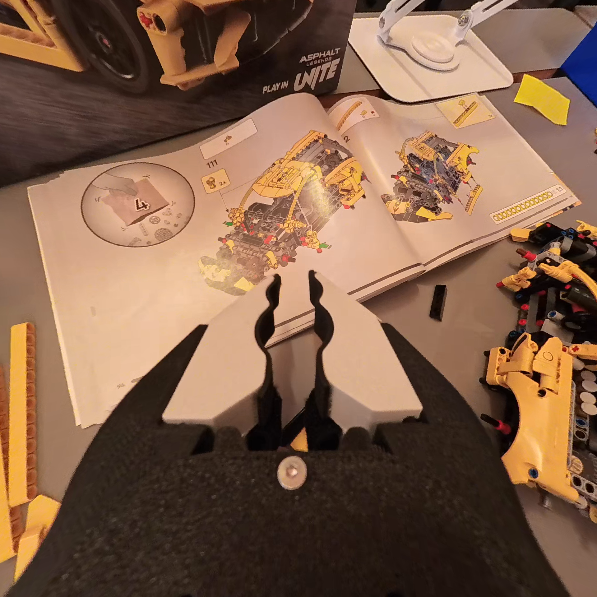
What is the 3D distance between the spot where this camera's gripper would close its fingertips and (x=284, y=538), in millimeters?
124

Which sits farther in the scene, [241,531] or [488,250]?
[488,250]

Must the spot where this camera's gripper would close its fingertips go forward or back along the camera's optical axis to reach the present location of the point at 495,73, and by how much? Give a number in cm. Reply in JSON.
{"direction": "forward", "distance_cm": 20.9}

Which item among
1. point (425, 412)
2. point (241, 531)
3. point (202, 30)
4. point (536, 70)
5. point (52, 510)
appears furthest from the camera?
point (536, 70)

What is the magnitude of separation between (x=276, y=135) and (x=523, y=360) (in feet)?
0.852

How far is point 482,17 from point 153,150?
474 millimetres

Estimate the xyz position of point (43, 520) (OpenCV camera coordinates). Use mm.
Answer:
(-138, 120, 135)

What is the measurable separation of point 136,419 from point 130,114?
0.806 ft

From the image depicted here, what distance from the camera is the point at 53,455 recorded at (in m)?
0.148

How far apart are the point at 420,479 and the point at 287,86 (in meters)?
0.328

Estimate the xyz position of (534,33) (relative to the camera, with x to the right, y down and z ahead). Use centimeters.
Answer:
(40.5, -45.6, 43.0)

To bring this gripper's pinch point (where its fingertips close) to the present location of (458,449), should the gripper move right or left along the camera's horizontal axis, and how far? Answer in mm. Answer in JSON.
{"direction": "right", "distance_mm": 37}

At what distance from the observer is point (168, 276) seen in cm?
19.2

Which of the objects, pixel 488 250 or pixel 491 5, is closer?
pixel 488 250

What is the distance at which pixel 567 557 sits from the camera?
171 millimetres

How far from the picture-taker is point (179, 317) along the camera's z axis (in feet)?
0.600

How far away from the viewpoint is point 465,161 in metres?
0.290

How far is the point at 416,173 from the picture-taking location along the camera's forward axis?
0.773ft

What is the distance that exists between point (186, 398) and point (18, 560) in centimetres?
16.3

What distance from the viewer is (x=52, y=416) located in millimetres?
154

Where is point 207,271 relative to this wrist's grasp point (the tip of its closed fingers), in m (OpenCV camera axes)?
(-0.072, -0.007, 0.045)

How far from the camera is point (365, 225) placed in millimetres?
198

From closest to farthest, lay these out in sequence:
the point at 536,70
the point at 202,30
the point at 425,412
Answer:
the point at 425,412, the point at 202,30, the point at 536,70

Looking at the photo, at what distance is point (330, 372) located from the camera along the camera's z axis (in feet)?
0.249

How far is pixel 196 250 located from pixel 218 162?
8.7cm

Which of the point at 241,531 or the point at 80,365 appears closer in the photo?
the point at 241,531

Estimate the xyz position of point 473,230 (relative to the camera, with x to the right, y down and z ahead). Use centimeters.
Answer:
(16.3, -6.4, 23.5)
